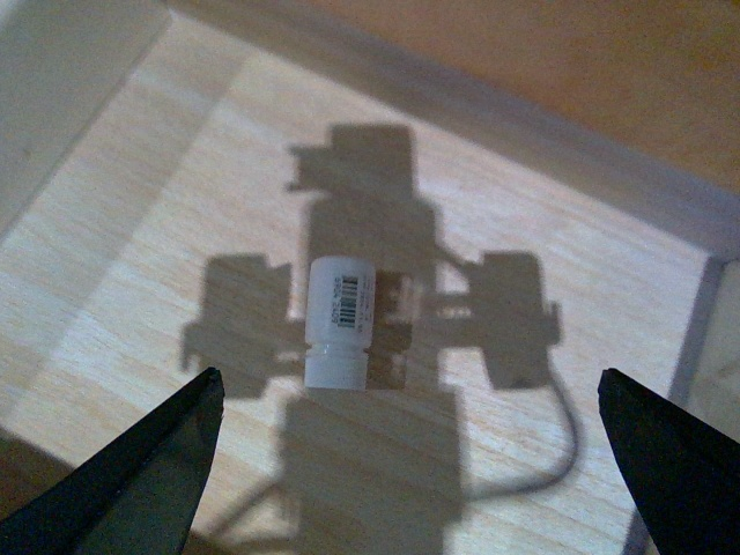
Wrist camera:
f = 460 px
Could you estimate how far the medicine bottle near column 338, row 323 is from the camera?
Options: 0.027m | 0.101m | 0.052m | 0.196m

0.196m

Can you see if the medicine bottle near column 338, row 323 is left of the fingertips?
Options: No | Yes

Yes

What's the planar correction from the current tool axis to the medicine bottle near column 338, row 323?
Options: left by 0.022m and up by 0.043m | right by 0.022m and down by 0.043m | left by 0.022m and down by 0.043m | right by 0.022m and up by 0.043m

left by 0.022m and down by 0.043m

